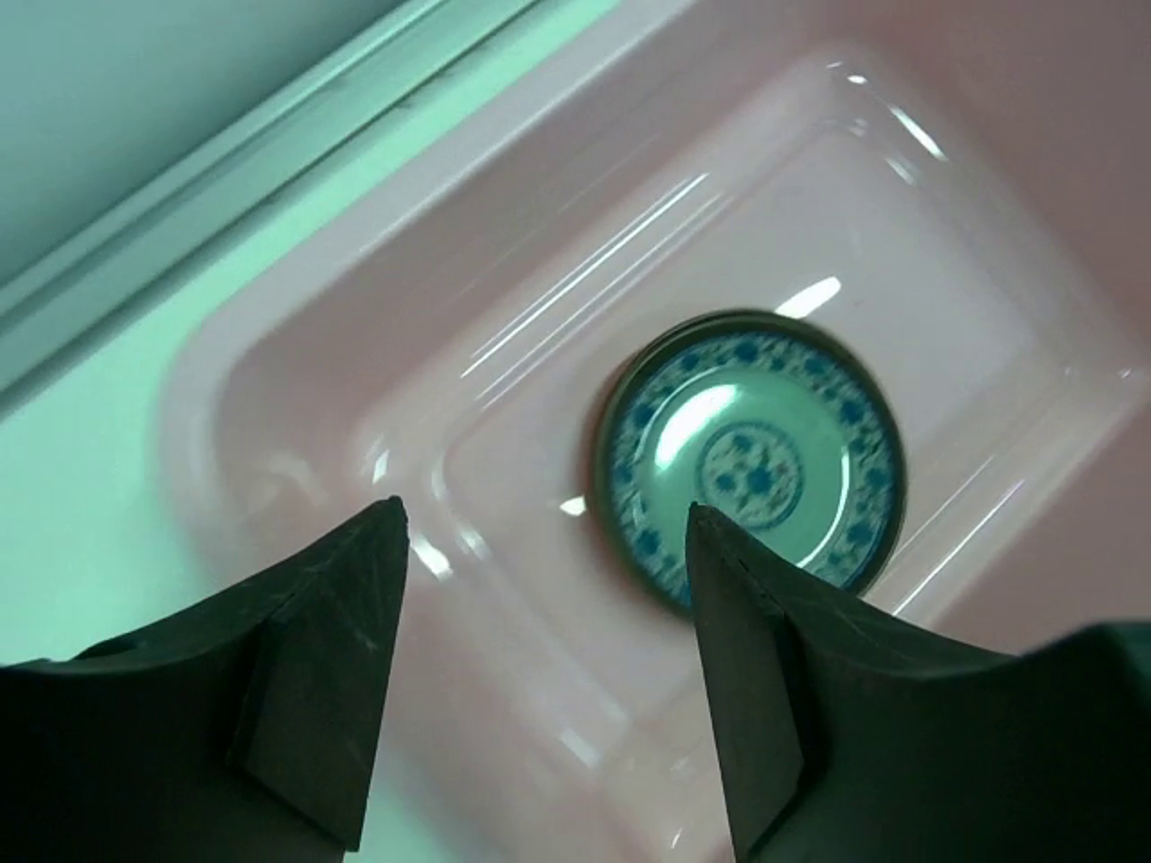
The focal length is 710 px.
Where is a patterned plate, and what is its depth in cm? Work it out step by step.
Pixel: (745, 412)
Opposite edges: (594, 475), (898, 439)
Apparent span = sqrt((898 - 594)^2 + (475 - 439)^2) = 306 px
Actual span ≈ 15.0 cm
Distance = focal length * actual span / apparent span = 710 * 15.0 / 306 = 34.8 cm
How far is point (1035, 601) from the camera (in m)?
0.33
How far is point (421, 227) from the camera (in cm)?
22.3
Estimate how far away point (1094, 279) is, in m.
0.38
